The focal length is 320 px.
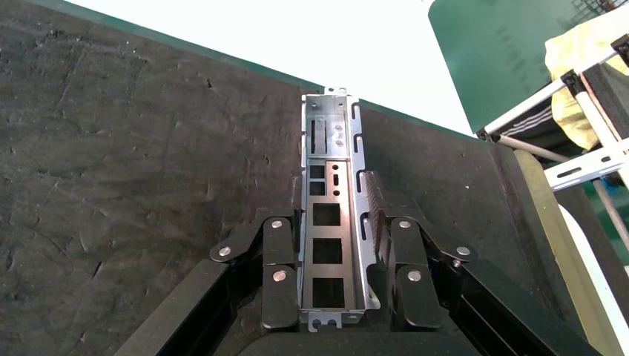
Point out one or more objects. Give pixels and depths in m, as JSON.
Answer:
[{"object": "black container", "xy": [133, 171], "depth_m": 0.151}]

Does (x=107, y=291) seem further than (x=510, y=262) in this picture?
No

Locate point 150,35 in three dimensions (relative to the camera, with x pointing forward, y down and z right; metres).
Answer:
(0.193, -0.089, -0.099)

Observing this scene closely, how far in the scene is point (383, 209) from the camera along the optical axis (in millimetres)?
131

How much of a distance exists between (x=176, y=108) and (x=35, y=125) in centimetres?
6.1

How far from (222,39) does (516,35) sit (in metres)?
1.388

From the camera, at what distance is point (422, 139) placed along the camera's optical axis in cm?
27.1

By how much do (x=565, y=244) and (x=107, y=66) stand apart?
0.366m

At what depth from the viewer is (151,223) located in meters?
0.144

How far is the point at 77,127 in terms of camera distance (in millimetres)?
148

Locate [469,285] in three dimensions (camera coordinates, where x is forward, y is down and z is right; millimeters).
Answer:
(97, 32, 47)

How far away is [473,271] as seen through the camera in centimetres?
9.7

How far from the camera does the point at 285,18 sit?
0.427 meters

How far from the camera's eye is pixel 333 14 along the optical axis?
50.4cm

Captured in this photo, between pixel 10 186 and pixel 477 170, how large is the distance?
0.307 meters

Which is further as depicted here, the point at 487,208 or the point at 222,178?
the point at 487,208

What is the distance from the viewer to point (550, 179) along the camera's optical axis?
43.7 cm

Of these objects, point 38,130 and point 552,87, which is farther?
point 552,87
